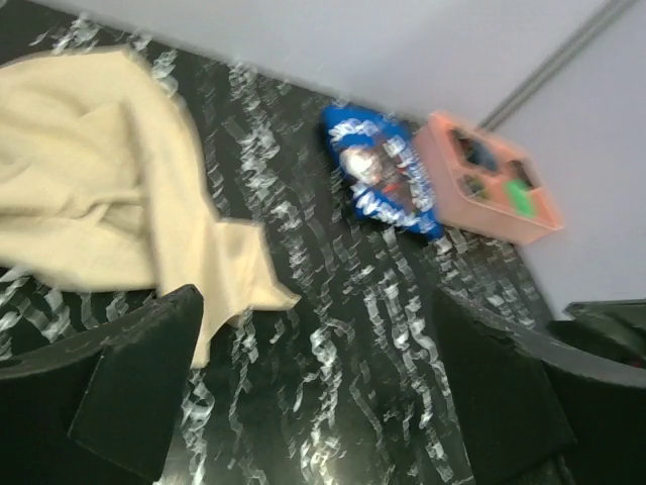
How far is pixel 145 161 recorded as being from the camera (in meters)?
0.452

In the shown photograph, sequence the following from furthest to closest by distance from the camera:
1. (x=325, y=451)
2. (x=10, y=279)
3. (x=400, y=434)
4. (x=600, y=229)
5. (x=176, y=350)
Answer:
(x=600, y=229) > (x=400, y=434) > (x=325, y=451) > (x=10, y=279) > (x=176, y=350)

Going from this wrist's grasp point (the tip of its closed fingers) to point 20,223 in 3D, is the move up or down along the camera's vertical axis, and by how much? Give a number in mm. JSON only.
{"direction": "up", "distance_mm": 40}

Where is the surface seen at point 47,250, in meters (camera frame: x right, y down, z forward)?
(-0.252, 0.004, 0.354)

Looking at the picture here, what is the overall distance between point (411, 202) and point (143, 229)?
447mm

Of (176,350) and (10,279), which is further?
(10,279)

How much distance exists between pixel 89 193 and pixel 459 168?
0.620 metres

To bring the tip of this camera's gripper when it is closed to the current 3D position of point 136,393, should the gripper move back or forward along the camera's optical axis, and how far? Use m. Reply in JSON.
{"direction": "back", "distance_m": 0.053}

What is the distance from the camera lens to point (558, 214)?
83.6 centimetres

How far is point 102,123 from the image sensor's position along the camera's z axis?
46.4 centimetres

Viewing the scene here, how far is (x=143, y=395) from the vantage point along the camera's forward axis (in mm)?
100

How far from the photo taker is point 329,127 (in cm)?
68.9

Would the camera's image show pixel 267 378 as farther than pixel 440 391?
No

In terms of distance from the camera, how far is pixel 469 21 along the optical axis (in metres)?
0.731

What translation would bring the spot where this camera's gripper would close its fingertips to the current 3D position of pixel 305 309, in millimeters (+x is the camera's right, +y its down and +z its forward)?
(-22, 60, 343)

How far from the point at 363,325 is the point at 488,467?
0.428 m

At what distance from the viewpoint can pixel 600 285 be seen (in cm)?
76.3

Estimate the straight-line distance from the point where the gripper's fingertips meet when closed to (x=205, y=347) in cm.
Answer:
27.6

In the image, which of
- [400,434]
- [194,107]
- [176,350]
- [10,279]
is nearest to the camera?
[176,350]

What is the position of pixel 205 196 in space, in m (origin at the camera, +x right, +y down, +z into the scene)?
(-0.154, -0.064, 0.508)

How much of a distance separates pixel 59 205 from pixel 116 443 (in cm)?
36.4

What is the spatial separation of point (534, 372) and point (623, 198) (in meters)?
0.856

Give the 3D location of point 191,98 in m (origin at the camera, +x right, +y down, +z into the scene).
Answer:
(-0.202, -0.224, 0.593)

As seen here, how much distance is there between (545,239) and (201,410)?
0.790 meters

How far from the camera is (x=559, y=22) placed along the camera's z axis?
0.785m

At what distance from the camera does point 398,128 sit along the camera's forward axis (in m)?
0.794

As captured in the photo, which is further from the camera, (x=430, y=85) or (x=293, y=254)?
(x=430, y=85)
